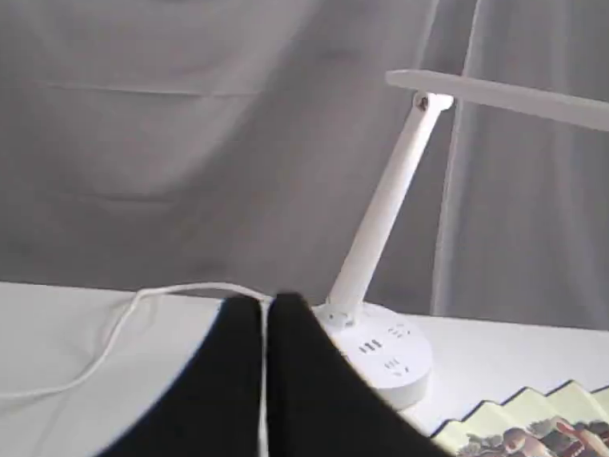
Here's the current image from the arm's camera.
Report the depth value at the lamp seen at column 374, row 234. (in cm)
71.3 centimetres

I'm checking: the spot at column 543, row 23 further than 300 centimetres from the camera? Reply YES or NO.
NO

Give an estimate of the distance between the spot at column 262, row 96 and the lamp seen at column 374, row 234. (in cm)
89.5 centimetres

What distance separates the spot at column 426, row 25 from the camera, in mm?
1487 millimetres

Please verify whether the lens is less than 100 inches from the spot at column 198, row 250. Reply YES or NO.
YES

